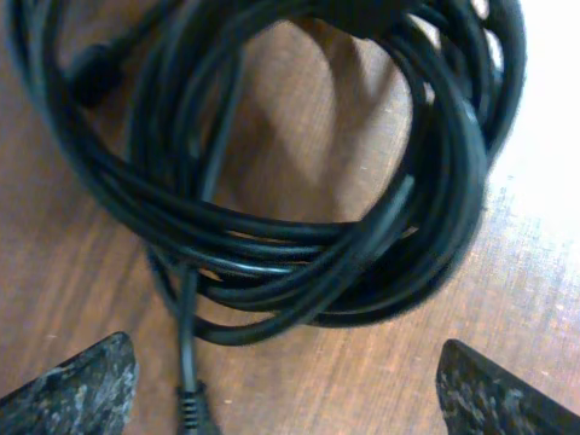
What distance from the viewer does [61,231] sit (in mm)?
141

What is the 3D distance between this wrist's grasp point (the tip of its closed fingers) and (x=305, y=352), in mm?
47

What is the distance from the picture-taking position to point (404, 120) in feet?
0.49

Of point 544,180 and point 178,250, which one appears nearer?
point 178,250

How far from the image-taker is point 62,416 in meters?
0.06

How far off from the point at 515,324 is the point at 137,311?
0.451 ft

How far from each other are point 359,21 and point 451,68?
0.03 meters

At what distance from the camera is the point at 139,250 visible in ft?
0.46

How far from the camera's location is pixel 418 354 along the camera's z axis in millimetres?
141

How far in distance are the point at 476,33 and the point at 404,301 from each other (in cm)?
7.4

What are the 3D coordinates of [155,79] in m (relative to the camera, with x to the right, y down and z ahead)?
(-0.040, -0.041, 0.115)

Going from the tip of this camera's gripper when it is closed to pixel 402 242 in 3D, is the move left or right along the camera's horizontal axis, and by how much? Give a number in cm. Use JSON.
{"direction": "right", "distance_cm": 3.1}

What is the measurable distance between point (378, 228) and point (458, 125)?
3.2 cm

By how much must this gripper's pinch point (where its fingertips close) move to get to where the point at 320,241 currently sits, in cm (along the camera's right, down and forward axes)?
(0.8, -2.7, 1.3)

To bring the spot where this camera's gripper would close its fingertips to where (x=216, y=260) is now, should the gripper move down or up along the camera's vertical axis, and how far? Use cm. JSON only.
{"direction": "up", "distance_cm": 2.2}

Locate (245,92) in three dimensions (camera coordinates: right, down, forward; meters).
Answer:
(-0.017, -0.047, 0.148)

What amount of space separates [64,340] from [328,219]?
0.10 meters

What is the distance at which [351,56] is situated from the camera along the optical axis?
0.15 metres

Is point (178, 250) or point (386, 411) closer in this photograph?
point (178, 250)

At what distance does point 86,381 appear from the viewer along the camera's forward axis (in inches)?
2.79

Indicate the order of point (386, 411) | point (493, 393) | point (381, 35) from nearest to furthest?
point (493, 393) < point (381, 35) < point (386, 411)

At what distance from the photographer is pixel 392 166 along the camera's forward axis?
0.15 meters

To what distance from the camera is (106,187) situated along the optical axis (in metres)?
0.10

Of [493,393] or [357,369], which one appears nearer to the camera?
[493,393]

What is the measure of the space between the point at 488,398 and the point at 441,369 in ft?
0.07

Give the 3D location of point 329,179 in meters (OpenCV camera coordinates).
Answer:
(0.015, -0.014, 0.146)

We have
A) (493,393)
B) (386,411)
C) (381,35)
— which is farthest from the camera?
(386,411)
